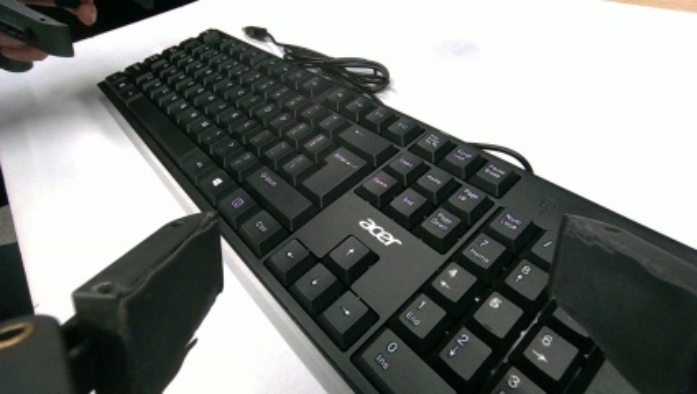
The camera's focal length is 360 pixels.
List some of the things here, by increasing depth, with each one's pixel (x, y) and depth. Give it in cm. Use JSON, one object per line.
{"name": "black computer keyboard", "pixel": [413, 256], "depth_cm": 15.2}
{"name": "black USB cable", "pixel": [369, 77], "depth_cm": 28.6}

